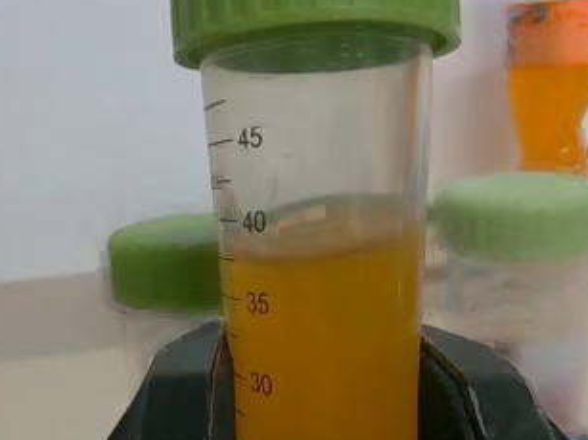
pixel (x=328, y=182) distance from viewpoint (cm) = 8.3
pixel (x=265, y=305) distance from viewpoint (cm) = 8.6
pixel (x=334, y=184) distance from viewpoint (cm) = 8.3
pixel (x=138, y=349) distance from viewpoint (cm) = 13.8
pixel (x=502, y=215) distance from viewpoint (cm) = 15.1
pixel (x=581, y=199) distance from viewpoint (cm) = 15.5
